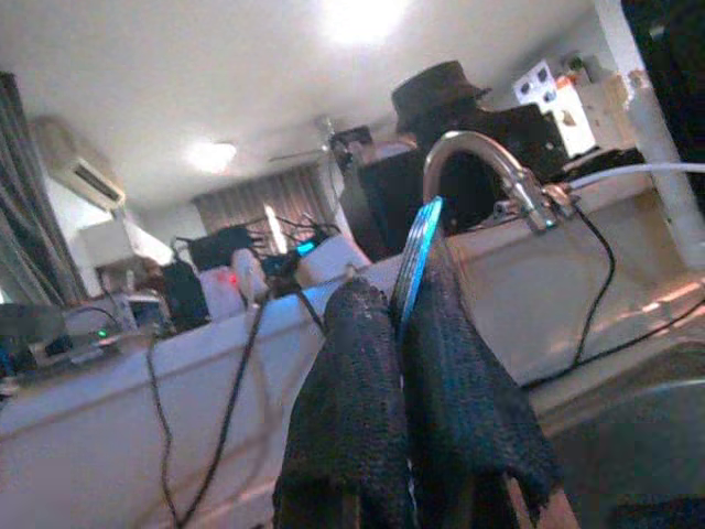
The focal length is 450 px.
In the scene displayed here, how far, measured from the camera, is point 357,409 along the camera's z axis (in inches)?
2.43

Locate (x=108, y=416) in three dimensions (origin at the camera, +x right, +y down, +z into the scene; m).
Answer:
(-0.262, 0.158, 0.470)

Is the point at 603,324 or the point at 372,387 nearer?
the point at 372,387

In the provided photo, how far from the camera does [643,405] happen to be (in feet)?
1.644

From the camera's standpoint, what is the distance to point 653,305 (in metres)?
0.645

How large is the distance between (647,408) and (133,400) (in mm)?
566

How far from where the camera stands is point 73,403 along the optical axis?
0.460 meters

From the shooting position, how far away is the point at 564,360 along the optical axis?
0.603 metres

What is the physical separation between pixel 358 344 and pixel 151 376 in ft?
1.541

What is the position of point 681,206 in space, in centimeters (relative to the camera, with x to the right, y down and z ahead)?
(39.6, -7.3, 54.1)

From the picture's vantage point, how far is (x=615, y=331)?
62.7cm

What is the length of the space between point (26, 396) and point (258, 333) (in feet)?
0.772

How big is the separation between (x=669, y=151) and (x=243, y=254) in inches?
20.29

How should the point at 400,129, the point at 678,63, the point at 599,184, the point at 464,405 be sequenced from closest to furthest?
the point at 464,405 → the point at 678,63 → the point at 599,184 → the point at 400,129

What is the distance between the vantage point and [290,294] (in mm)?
507

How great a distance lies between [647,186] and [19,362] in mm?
823

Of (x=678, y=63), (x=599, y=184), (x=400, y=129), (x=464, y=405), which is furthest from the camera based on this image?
(x=400, y=129)

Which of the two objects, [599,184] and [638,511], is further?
[599,184]

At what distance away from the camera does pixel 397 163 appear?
666 millimetres

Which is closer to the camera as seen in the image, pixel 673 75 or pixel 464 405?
pixel 464 405

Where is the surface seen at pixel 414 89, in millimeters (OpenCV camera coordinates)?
(95, -288, 727)

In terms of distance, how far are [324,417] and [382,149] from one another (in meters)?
0.645

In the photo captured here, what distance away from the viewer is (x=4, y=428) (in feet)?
1.461
